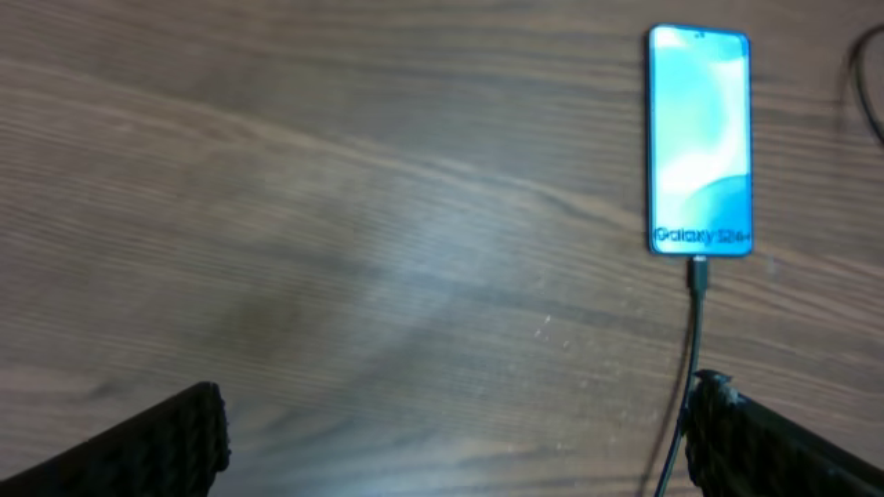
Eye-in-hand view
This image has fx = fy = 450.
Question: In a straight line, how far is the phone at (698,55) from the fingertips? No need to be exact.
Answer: 32 centimetres.

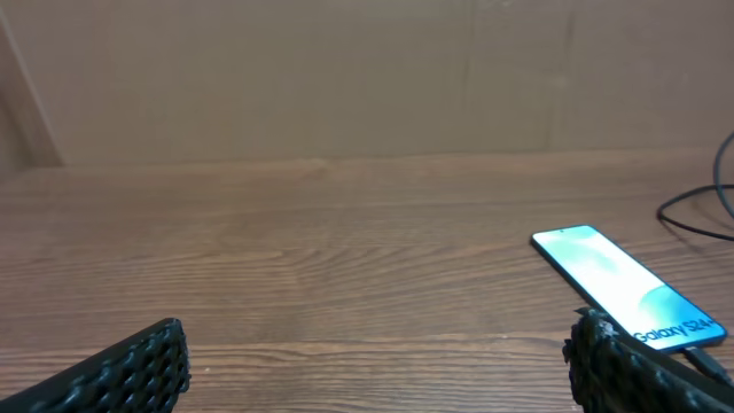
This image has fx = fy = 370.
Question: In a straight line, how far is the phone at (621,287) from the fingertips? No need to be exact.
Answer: 33 centimetres.

